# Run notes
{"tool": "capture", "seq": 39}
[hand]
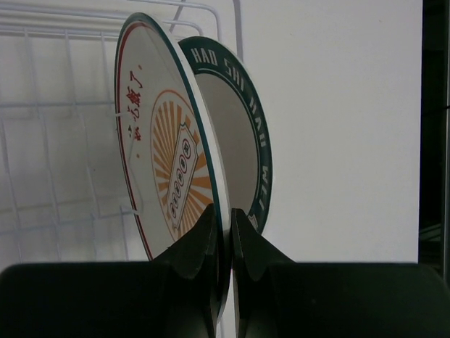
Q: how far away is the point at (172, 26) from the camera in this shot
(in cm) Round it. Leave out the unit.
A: 30
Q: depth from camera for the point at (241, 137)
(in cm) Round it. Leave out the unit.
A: 19
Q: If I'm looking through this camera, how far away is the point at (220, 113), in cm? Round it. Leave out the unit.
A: 20
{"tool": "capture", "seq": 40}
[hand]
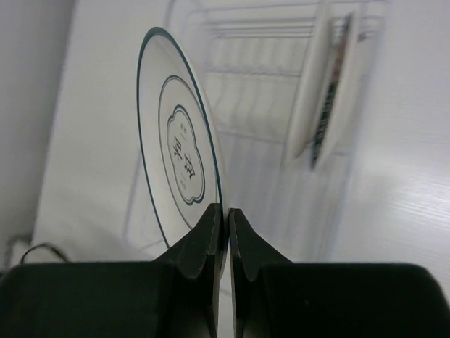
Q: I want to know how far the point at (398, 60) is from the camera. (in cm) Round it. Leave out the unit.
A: 38
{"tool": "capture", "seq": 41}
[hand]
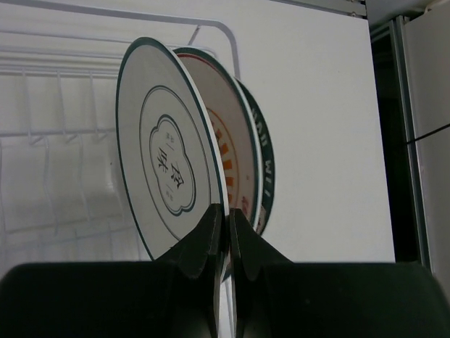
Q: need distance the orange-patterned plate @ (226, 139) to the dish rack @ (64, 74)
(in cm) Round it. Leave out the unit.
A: 22
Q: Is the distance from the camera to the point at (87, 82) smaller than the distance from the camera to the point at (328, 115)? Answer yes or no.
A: Yes
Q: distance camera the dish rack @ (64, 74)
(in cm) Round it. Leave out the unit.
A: 31
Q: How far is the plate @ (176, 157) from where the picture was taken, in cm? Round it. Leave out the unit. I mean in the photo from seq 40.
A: 20
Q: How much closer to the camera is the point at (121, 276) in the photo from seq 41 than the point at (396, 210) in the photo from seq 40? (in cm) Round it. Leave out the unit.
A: 34
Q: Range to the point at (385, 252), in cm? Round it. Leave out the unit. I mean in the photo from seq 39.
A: 47
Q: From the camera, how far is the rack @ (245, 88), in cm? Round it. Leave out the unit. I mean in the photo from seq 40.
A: 49
